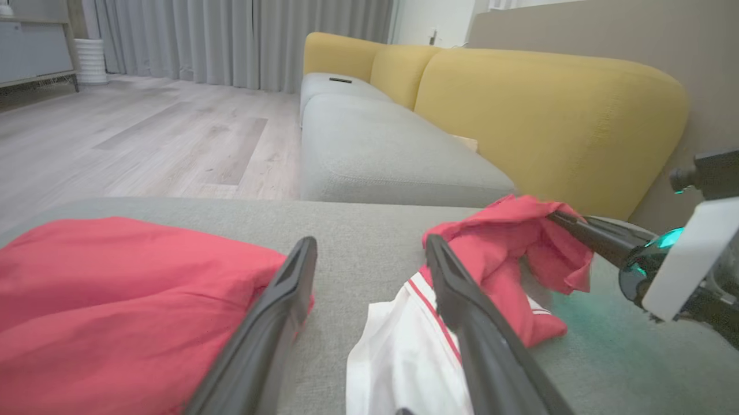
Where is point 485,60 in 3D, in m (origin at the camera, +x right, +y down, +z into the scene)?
(0.438, -0.606, 1.051)

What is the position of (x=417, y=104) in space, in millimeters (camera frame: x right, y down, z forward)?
(269, -644, 1565)

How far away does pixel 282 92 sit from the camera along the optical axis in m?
3.319

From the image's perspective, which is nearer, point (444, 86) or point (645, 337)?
point (645, 337)

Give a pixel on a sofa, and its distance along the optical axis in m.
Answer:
(548,115), 0.733 m

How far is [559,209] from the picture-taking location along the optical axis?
0.269 meters

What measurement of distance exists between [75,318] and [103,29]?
4117 mm

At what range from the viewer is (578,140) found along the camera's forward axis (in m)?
0.655

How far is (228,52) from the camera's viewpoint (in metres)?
3.023

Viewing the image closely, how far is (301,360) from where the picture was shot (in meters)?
0.199

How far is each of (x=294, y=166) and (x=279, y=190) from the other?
0.289 meters

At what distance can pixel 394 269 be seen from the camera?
0.295 metres

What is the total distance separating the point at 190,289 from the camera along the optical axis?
6.00 inches

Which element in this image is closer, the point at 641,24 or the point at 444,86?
the point at 641,24

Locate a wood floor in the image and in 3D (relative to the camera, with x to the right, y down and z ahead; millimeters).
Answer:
(144,126), at (-1339, -559, 1634)

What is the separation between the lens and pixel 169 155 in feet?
4.387

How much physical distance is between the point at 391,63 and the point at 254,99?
1473mm

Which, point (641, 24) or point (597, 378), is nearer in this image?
point (597, 378)

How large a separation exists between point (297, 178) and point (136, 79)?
9.225 ft
